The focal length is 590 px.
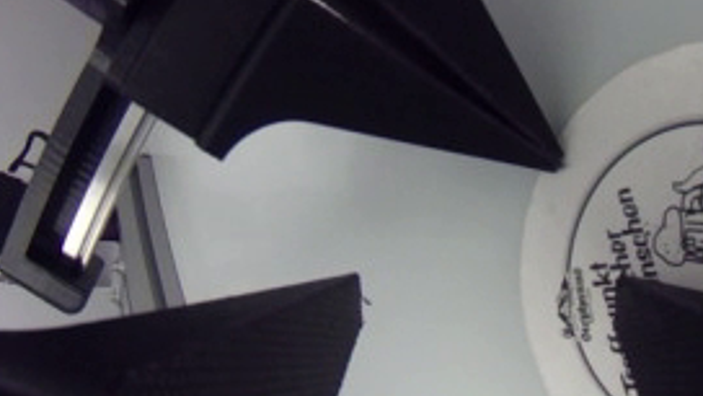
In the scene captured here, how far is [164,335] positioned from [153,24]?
0.172ft

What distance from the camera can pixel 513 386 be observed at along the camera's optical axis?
154 millimetres

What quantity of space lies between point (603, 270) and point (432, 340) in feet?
0.230

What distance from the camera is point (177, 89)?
10.0cm

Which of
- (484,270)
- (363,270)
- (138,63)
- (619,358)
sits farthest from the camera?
(363,270)

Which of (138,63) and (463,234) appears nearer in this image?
(138,63)

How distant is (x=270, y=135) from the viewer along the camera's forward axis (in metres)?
0.287

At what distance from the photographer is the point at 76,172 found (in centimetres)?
11.5

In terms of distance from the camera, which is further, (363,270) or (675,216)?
(363,270)

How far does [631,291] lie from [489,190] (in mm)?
60

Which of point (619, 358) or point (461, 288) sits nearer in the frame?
point (619, 358)

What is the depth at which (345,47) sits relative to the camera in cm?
10.4

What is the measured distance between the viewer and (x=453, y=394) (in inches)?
6.92

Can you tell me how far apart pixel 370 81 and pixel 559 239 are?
65 millimetres

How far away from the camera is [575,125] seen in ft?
0.441

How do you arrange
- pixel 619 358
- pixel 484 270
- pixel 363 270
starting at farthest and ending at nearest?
pixel 363 270, pixel 484 270, pixel 619 358

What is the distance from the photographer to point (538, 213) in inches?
5.69

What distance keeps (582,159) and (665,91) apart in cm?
2.7

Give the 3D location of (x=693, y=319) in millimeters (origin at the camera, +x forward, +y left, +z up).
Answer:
(76, -50, -20)

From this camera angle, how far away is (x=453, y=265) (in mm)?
174

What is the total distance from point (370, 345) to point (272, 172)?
0.106 meters

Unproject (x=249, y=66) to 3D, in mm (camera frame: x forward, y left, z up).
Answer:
(98, 18, 22)

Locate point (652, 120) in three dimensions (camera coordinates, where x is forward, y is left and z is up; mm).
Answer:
(116, -65, 16)
